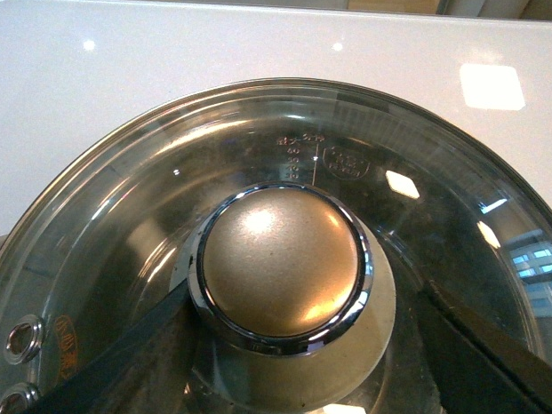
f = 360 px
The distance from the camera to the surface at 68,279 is 0.16m.
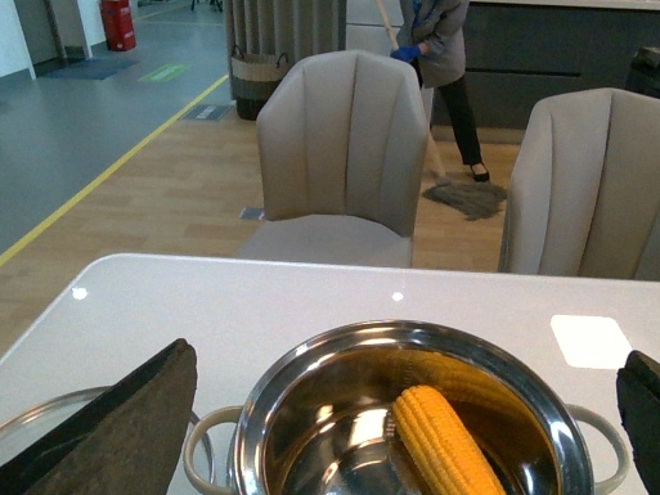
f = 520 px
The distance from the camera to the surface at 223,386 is 0.59m.
